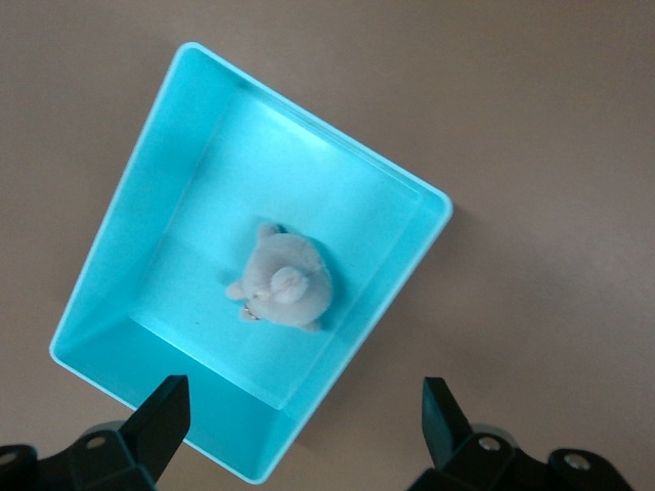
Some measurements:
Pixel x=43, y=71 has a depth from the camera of 0.42 m.
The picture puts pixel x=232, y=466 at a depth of 0.38 m.
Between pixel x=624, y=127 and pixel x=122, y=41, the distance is 0.49 m.
